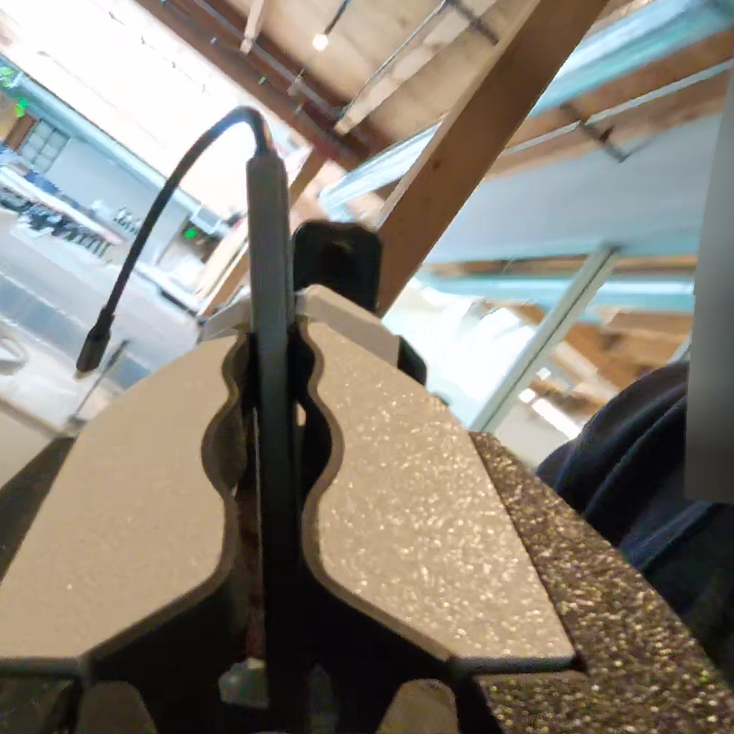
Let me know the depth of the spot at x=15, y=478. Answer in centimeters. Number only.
7.7
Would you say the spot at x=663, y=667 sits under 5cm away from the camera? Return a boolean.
false
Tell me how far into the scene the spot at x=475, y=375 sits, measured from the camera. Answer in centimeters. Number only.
380.5
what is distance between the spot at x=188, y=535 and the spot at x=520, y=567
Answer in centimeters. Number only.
4.1
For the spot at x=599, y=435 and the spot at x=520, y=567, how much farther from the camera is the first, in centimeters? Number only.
33.9
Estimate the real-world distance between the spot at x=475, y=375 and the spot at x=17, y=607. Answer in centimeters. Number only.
380.1
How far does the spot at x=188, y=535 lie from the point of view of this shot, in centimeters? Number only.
7.3
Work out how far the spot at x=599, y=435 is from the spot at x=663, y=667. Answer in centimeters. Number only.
36.7
